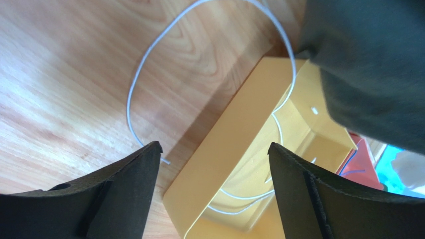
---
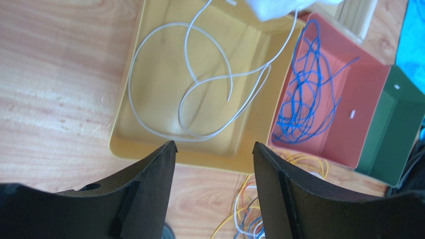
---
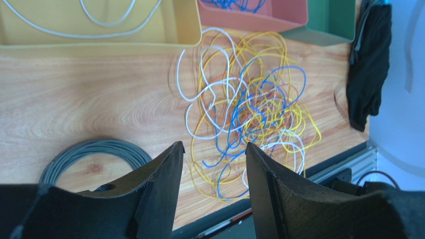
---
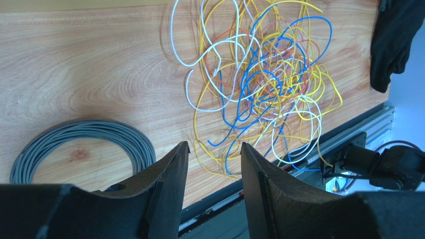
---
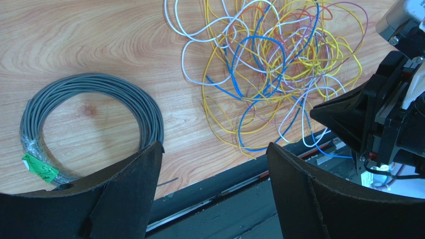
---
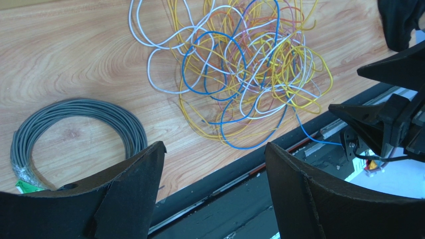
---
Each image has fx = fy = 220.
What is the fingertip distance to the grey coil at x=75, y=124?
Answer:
Around 162 mm
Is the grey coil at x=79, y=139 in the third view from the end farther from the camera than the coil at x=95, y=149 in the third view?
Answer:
Nope
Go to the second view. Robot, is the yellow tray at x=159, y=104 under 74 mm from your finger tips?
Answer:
Nope
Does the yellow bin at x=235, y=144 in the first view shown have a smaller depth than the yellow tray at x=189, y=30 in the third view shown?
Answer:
Yep
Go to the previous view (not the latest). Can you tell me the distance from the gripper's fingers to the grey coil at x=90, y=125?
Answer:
Around 135 mm
